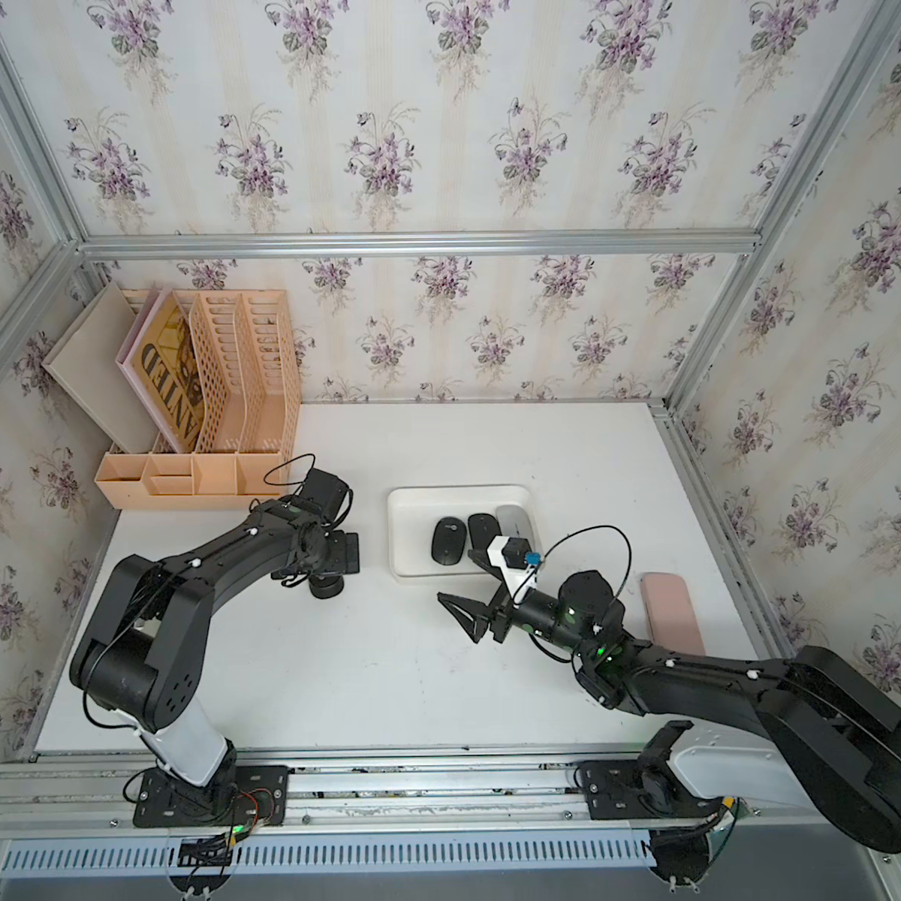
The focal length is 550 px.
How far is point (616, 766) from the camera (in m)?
0.76
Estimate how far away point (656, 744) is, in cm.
68.1
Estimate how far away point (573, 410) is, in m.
1.24
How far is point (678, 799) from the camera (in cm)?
65.2
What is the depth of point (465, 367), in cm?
120.6
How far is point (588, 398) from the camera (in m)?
1.27
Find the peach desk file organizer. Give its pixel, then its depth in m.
(193, 397), 1.066 m
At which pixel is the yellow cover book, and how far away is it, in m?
(163, 363), 0.966 m
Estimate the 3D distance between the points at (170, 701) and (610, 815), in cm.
60.9
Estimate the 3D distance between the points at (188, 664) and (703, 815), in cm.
70.6
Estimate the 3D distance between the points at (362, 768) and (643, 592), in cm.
54.1
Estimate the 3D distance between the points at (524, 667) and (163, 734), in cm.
57.1
